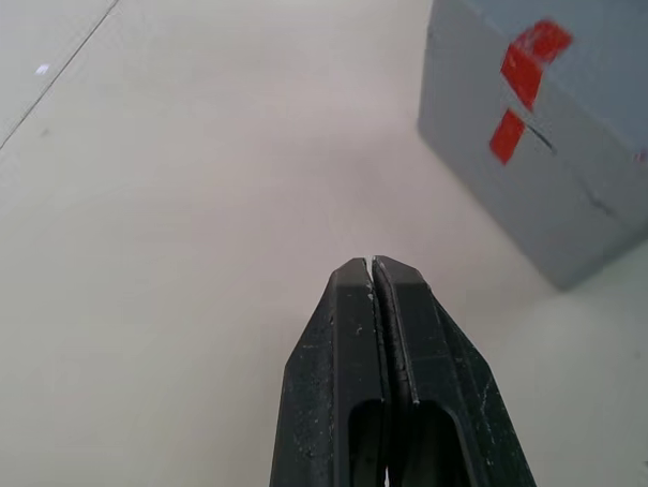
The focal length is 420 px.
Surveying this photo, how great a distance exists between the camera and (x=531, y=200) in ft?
0.380

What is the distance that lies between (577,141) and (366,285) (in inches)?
2.34

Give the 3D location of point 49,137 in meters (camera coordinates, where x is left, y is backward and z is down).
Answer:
(0.117, -0.178, -0.045)

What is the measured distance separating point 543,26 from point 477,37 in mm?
15

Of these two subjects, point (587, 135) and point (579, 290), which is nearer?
point (587, 135)

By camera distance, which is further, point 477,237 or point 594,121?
point 477,237

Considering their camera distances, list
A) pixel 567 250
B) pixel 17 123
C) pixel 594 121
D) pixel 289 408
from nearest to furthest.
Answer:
pixel 289 408
pixel 594 121
pixel 567 250
pixel 17 123

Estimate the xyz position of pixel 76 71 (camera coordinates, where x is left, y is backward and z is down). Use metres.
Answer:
(0.115, -0.193, -0.080)

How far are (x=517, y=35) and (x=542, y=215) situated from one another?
48 mm

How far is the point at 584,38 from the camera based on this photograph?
0.306ft

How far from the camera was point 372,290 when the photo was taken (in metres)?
0.077

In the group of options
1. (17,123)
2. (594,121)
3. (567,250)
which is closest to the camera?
(594,121)

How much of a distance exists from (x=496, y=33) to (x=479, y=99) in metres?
0.020

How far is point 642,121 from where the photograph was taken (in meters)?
0.083

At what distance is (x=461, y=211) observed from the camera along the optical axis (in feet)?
0.454

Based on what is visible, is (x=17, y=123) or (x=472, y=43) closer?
(x=472, y=43)

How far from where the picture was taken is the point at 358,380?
0.198 feet

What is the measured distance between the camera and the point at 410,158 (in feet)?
0.481

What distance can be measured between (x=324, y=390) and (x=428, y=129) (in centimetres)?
10.8

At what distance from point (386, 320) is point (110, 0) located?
228mm

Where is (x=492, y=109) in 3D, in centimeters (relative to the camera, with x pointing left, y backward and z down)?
(-4.5, -11.1, -3.6)

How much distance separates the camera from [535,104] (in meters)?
0.098

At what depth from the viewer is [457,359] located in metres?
0.064
